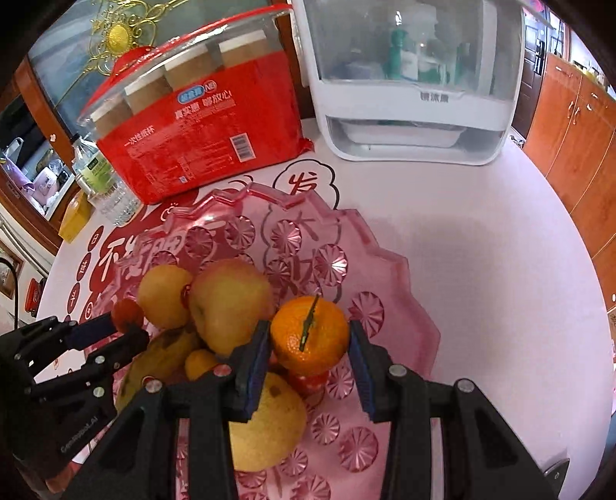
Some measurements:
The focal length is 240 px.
Could you tell me the width of the bright orange mandarin at (326,346)?
Just about 0.036 metres.
Looking at this photo, what's the depth of the banana at (165,355)?
0.151 metres.
